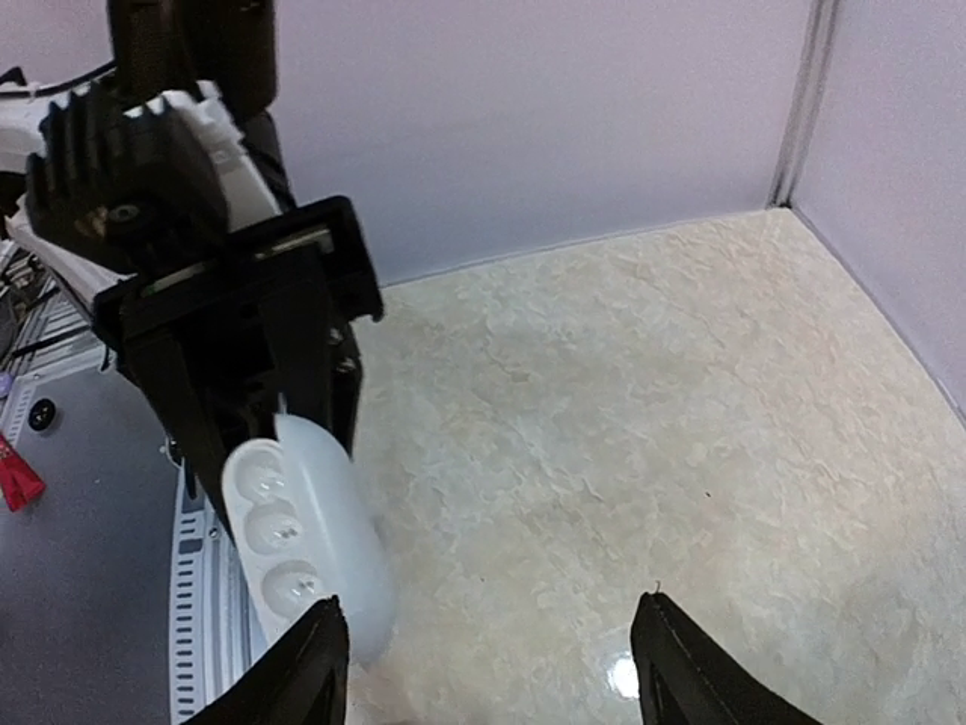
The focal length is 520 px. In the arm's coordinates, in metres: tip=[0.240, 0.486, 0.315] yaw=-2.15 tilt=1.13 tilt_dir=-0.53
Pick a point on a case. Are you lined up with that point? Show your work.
Case: pixel (302, 544)
Spot straight below the gripper: (534, 692)
Error right in the image ≈ -0.046 m
Error up in the image ≈ 0.020 m
Image right, in the arm's axes = (cos(yaw), sin(yaw)) = (cos(-2.15), sin(-2.15)) = (-0.547, -0.837)
Image up, in the arm's axes = (-sin(yaw), cos(yaw)) = (0.837, -0.547)
Move = error right × image right + error up × image up = -0.046 × (-0.547, -0.837) + 0.020 × (0.837, -0.547) = (0.042, 0.028) m
New position = tip + move = (0.240, 0.486) + (0.042, 0.028) = (0.282, 0.514) m
Length of the move = √(0.042² + 0.028²) = 0.050 m
Lined up (within 0.02 m)? 0.050 ≥ 0.02, so no
